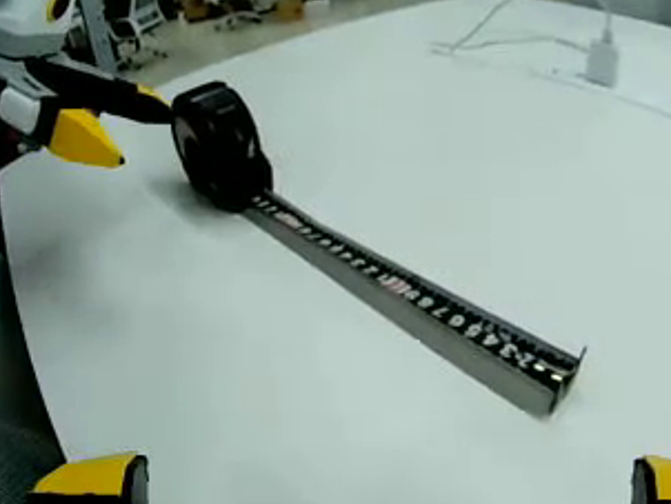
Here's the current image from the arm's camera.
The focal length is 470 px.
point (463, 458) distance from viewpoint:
166 mm.
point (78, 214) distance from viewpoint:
365 mm.
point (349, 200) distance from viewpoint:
308 mm.
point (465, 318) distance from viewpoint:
214 mm.
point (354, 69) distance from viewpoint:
526 mm.
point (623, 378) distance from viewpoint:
175 mm.
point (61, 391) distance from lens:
217 mm.
